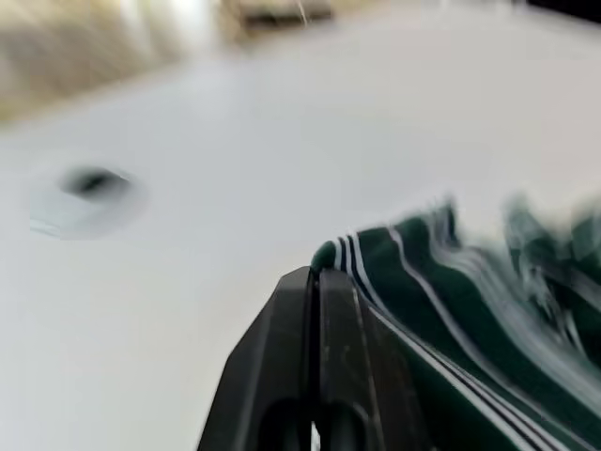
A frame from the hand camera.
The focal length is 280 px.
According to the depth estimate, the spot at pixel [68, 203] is 191 millimeters from the camera.
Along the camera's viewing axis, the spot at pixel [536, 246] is 156 millimeters out.
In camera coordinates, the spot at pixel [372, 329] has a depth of 65 millimeters.
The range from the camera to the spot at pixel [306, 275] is 82 millimeters.
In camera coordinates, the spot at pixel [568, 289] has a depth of 140 millimeters.
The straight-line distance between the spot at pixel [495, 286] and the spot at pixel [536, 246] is 40 millimeters.
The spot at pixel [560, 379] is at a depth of 120 millimeters.
